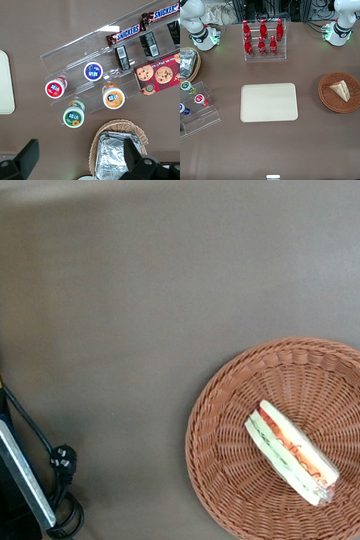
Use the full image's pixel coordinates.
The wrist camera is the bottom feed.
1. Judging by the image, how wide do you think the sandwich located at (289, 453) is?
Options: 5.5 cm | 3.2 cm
5.5 cm
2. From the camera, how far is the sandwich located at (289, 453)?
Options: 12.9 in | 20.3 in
20.3 in
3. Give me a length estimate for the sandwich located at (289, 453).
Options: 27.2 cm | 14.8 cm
14.8 cm
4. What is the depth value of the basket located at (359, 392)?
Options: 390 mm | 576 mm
576 mm
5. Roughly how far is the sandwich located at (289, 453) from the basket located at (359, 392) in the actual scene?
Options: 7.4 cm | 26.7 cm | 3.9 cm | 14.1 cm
14.1 cm
